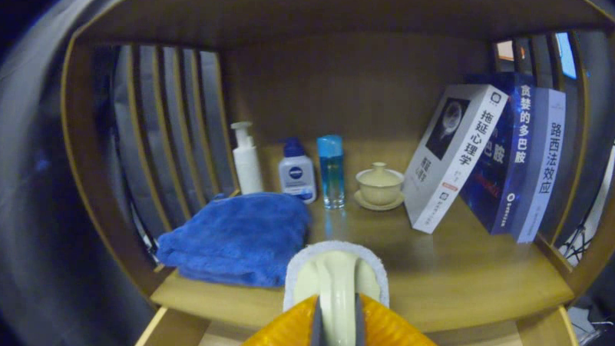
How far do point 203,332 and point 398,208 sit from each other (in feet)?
1.343

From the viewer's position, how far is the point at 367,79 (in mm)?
437

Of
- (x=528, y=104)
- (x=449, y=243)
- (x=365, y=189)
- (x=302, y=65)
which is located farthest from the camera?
(x=302, y=65)

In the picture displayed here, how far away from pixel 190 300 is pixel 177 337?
3.41 inches

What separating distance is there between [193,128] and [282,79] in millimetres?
203

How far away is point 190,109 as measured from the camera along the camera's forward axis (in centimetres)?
37.4

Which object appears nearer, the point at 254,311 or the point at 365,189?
the point at 254,311

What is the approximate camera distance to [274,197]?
37.1cm

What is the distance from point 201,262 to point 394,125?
41.6cm

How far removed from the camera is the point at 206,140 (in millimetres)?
420

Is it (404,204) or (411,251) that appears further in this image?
(404,204)

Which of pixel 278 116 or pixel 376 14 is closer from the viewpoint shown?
pixel 376 14

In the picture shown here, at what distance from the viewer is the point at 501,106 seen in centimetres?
24.5

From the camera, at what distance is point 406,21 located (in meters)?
0.322

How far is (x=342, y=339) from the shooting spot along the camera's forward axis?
0.308 ft

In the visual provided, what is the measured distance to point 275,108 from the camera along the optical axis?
493 millimetres

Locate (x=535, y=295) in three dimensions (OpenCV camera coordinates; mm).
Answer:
(258, 153, 162)

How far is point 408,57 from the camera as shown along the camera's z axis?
1.324 feet

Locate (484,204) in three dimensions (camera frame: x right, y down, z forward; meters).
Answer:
(0.277, 0.050, 0.324)

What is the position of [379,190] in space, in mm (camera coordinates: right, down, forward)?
(114, 30, 385)

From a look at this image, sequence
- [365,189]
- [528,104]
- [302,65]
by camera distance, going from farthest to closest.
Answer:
[302,65], [365,189], [528,104]

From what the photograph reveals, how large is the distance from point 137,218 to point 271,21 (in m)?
0.692

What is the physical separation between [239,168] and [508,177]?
0.445 meters
